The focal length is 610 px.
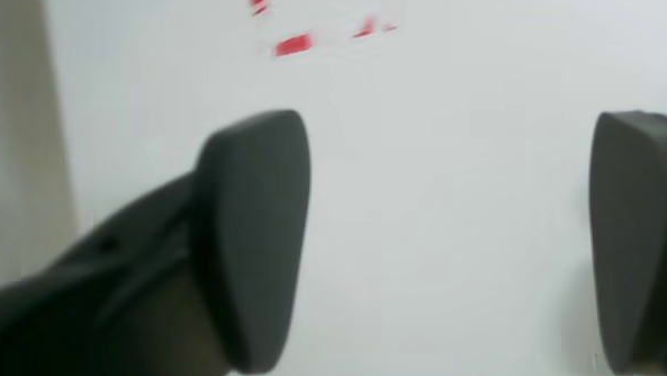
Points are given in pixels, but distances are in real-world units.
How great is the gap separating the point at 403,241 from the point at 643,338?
0.739 feet

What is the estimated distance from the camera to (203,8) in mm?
361

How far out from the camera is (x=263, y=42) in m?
0.341

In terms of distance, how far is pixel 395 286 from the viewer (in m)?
0.309

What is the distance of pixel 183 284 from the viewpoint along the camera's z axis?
0.289 feet

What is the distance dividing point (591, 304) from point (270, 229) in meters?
0.202

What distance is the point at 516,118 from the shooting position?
272 mm

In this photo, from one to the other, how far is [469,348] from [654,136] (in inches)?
8.96

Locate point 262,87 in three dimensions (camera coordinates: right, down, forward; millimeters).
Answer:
(-35, -54, 343)

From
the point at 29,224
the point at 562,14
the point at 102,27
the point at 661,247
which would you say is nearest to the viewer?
the point at 661,247

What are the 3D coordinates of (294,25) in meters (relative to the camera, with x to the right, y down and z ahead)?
(-0.019, -0.085, 0.332)

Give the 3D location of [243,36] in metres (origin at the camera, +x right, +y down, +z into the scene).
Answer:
(-0.046, -0.082, 0.348)

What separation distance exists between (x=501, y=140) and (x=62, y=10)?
28.5 cm

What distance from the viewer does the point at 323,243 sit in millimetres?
329

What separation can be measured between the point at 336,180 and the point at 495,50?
105mm

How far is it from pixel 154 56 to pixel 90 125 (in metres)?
0.061

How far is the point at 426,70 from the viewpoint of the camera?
295 mm

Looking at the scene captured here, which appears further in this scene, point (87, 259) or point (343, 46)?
point (343, 46)

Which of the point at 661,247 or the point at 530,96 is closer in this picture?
the point at 661,247

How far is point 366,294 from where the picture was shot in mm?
318

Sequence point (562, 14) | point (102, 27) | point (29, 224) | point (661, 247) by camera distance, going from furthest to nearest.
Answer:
point (29, 224), point (102, 27), point (562, 14), point (661, 247)

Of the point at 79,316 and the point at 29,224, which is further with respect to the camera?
the point at 29,224

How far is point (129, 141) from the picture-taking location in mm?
387
